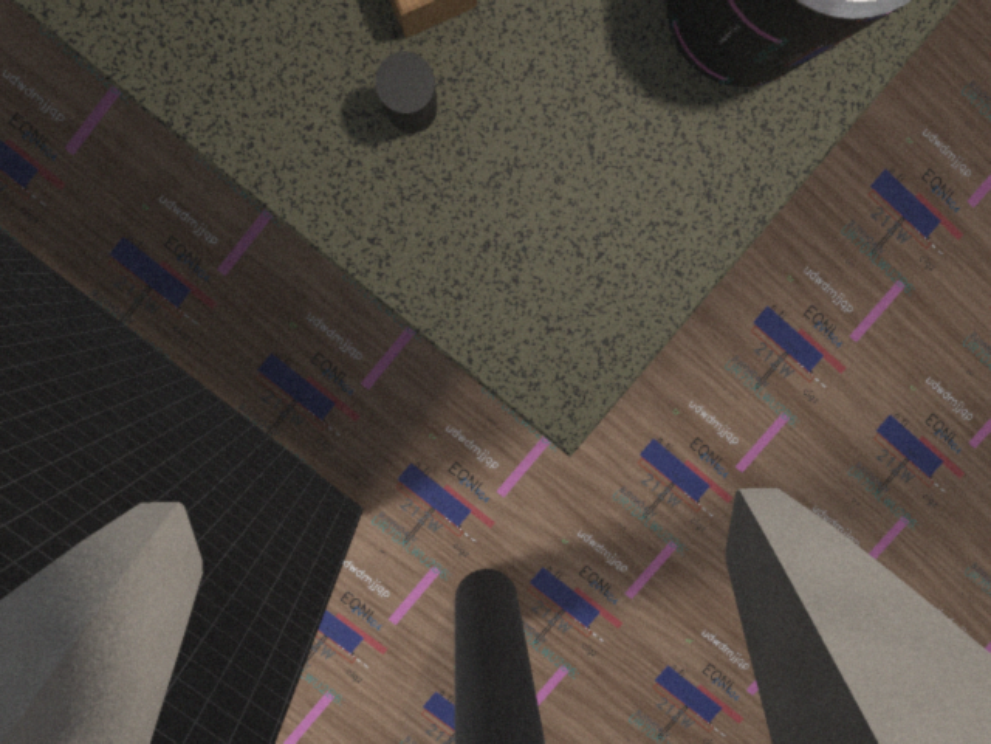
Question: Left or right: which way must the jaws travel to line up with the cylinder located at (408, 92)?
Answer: Should be left.

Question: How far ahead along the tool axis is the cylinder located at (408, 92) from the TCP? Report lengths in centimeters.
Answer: 22.1 cm along the approach axis.

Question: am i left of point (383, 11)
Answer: No.

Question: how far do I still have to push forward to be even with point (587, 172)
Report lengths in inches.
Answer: Roughly 10.2 in.

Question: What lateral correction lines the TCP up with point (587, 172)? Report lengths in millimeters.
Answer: Maybe 50 mm right.

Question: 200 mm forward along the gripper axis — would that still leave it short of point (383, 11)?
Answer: Yes.

